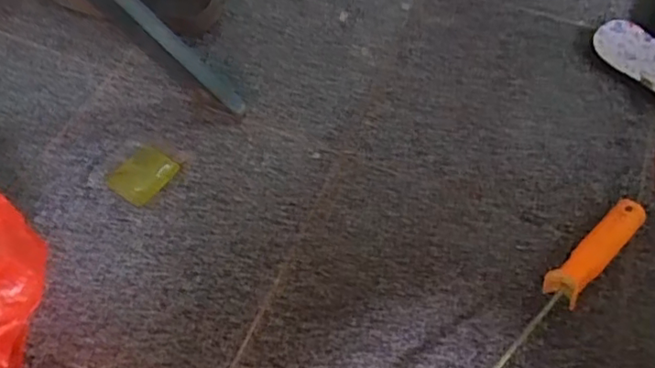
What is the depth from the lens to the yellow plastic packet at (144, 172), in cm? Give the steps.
Edge pixels: (120, 197), (165, 152)
Actual size across the line of sight ≈ 6.8 cm
Size in the image = √((165 − 120)² + (197 − 152)²) = 64 px
Focal length ≈ 600 px
Distance from the camera = focal length × actual size / size in the image = 600 × 6.8 / 64 = 63.8 cm
